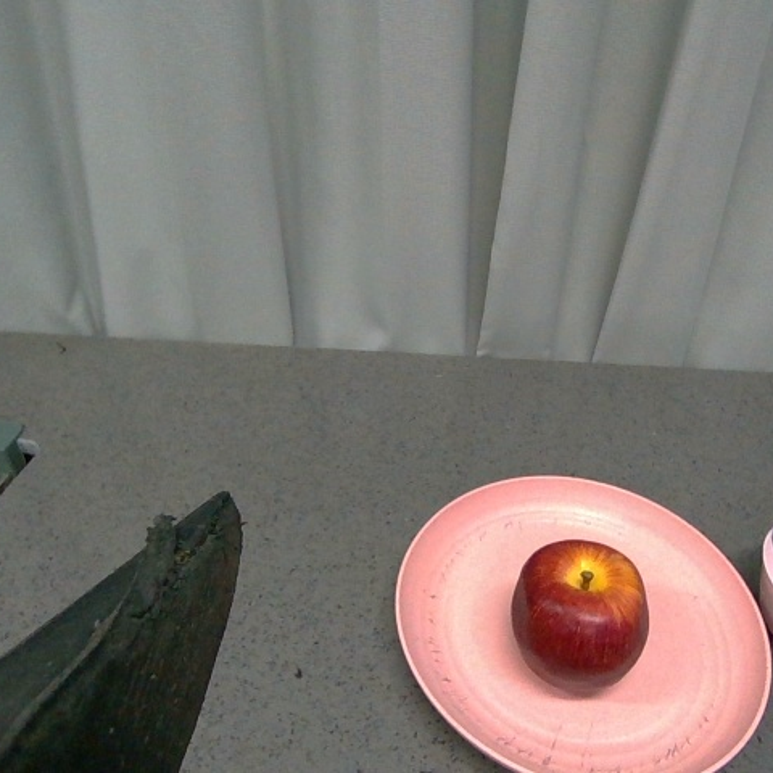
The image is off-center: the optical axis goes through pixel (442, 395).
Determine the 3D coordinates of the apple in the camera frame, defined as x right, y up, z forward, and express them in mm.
(73, -118, 337)
